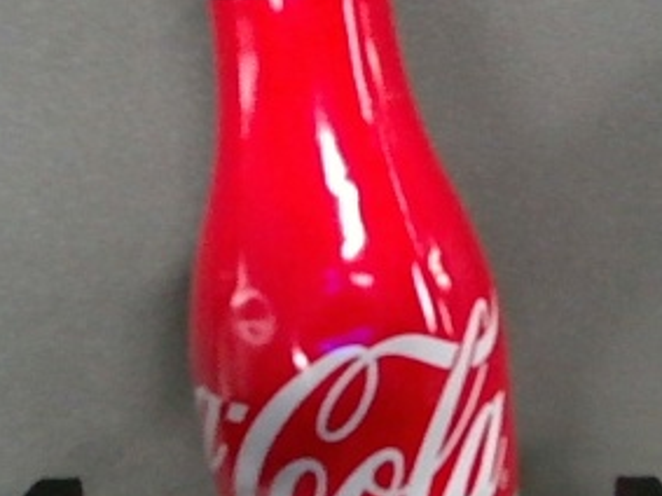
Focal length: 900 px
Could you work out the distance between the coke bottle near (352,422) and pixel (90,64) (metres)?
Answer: Close to 0.082 metres.
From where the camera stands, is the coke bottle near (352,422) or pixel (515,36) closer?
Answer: The coke bottle near (352,422) is closer to the camera.
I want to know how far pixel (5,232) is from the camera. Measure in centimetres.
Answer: It's 16.6 centimetres away.
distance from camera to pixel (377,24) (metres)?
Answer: Looks like 0.120 metres.
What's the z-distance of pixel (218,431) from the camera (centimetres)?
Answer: That's 12.7 centimetres.
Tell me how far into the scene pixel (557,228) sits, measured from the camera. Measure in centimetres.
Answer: Estimated at 17.1 centimetres.
